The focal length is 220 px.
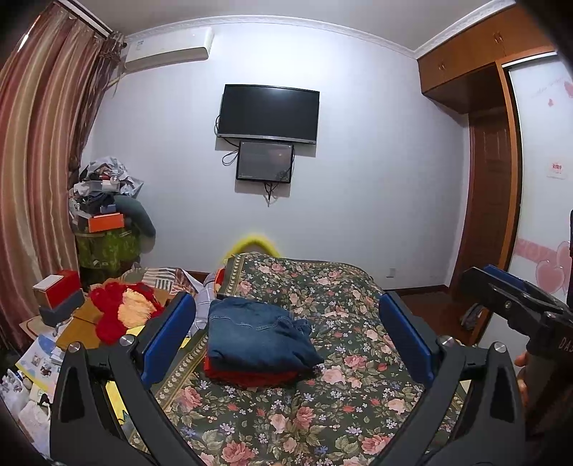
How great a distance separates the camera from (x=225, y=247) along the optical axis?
5.459 feet

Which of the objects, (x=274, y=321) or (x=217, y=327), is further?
(x=274, y=321)

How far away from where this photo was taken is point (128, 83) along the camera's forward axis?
1.249 m

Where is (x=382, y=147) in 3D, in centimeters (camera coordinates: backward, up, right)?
(-161.9, 69.6, 79.2)

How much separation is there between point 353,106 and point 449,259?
188.7 centimetres

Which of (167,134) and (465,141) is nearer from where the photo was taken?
(167,134)

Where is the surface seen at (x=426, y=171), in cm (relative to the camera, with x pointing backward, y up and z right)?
(-170.4, 55.7, 129.8)

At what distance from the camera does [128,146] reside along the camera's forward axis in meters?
1.394

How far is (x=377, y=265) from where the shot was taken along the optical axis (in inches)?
72.59

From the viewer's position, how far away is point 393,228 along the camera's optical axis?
1784mm

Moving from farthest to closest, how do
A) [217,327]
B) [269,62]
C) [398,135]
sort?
[398,135] > [269,62] > [217,327]

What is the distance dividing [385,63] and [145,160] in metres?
2.271

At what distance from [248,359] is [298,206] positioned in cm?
135.9

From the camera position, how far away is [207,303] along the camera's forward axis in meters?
0.684

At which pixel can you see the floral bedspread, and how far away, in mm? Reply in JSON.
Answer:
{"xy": [322, 412], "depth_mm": 304}

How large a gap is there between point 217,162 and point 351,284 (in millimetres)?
1261

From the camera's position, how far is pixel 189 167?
150.8 cm

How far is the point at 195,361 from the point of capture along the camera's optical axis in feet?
1.392

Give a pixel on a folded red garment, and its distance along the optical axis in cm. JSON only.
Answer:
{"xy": [247, 376], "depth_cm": 41.5}
